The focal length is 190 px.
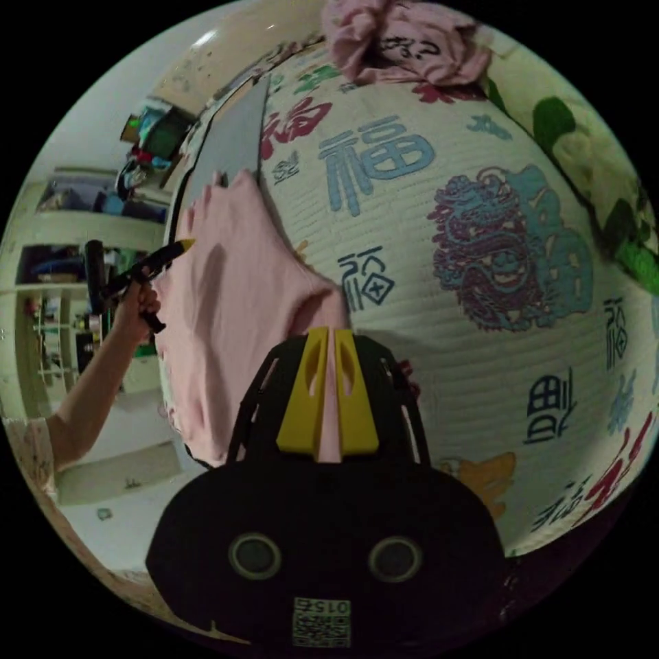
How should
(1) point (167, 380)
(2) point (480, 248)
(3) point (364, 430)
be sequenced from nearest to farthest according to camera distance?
(3) point (364, 430)
(2) point (480, 248)
(1) point (167, 380)

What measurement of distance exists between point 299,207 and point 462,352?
235 millimetres

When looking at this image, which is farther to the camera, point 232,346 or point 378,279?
point 232,346

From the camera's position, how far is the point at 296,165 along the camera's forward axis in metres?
0.21

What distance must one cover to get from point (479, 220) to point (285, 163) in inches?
10.76

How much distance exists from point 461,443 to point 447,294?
0.433 feet

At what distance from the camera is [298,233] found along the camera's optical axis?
0.686ft

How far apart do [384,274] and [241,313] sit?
0.20 m

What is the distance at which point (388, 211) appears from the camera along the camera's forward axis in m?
0.15

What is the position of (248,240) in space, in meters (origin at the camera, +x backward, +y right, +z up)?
(-0.243, -0.114, 0.135)

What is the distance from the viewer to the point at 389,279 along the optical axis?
0.16 m

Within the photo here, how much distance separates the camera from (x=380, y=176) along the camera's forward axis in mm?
154

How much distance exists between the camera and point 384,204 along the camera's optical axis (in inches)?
6.16

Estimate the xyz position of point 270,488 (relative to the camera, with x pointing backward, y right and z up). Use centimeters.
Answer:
(-4.2, -1.6, -4.3)

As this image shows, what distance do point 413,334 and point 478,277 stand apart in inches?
2.85

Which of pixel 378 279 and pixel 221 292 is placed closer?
pixel 378 279

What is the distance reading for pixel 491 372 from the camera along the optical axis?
0.12 meters

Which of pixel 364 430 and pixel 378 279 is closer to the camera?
pixel 364 430

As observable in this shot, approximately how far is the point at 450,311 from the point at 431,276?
32 millimetres

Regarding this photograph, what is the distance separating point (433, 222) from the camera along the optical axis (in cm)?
13.5

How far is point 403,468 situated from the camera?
4.8 centimetres

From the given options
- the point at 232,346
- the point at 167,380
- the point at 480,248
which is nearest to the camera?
the point at 480,248

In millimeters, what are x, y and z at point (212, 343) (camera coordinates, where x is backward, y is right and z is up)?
(-303, -204, -14)
